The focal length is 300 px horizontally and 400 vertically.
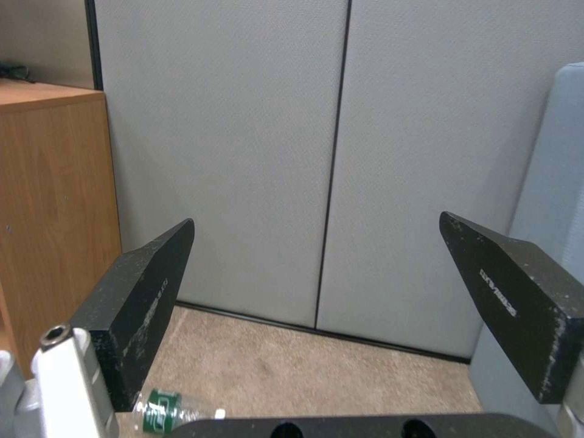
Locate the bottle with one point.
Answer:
(163,409)

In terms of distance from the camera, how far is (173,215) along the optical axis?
0.675m
